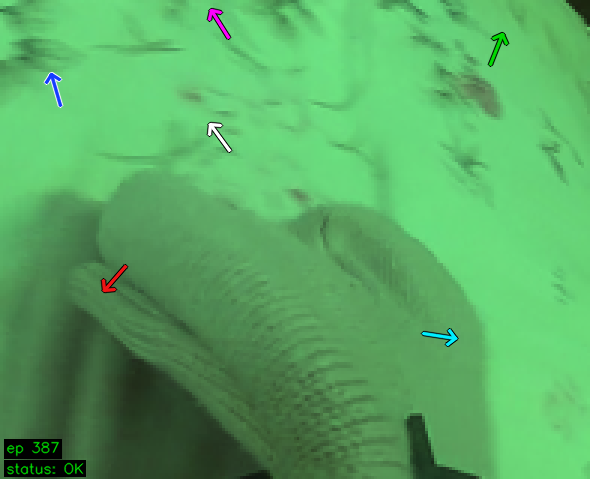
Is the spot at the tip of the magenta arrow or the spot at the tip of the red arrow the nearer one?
the spot at the tip of the red arrow

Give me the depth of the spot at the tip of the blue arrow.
around 25.0 centimetres

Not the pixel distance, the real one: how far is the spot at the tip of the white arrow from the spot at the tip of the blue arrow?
around 10.3 centimetres

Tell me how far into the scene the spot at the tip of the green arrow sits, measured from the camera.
around 87.9 centimetres

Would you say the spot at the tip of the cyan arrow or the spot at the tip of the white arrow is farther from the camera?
the spot at the tip of the white arrow

